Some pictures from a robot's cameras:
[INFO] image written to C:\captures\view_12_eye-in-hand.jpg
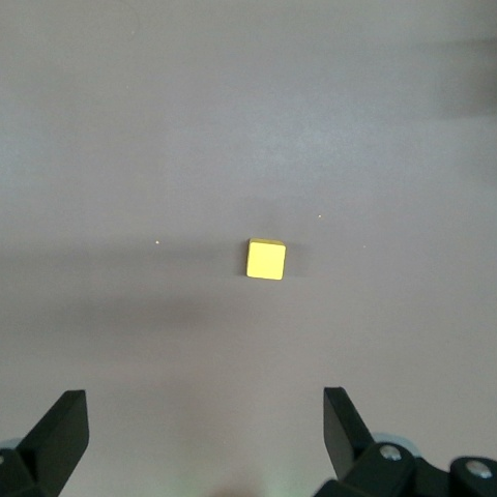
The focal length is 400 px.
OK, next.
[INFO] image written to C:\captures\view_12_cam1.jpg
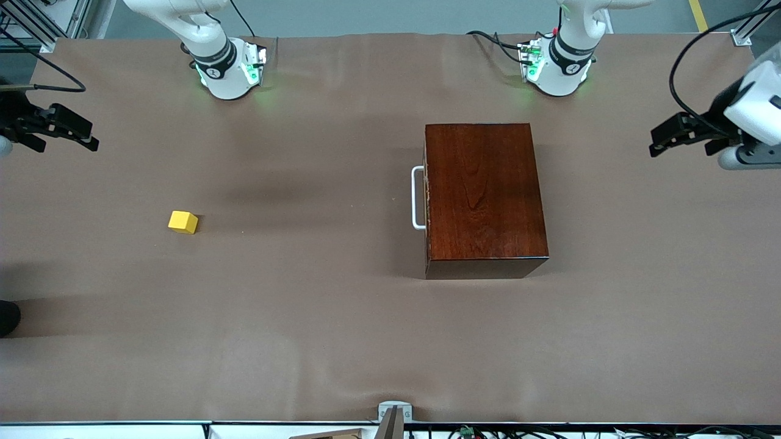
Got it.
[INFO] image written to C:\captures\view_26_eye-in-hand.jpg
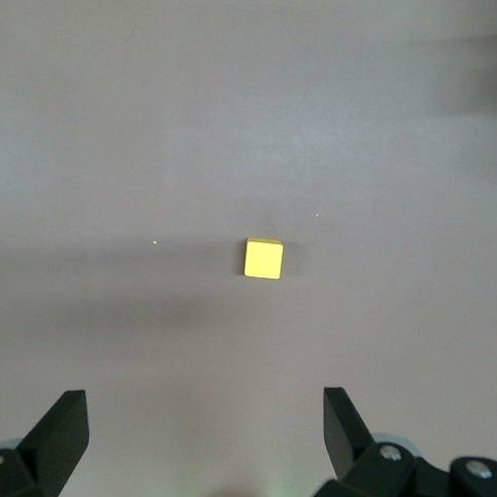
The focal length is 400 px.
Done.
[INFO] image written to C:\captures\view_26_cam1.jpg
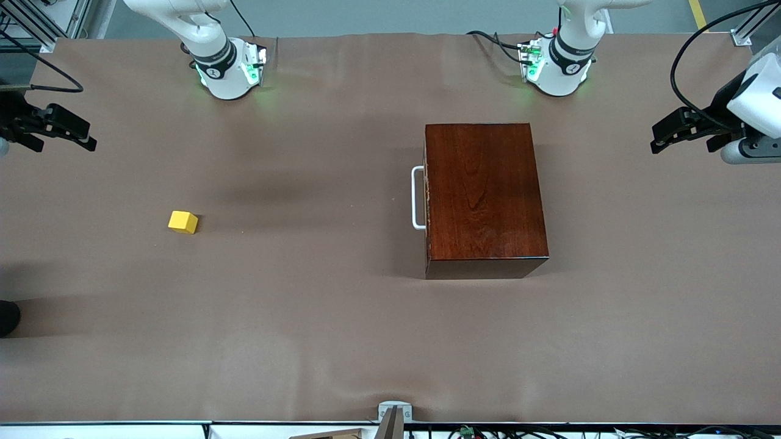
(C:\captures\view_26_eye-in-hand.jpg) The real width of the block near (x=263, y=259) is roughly 6 cm.
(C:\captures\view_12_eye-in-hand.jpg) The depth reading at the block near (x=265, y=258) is 56 cm.
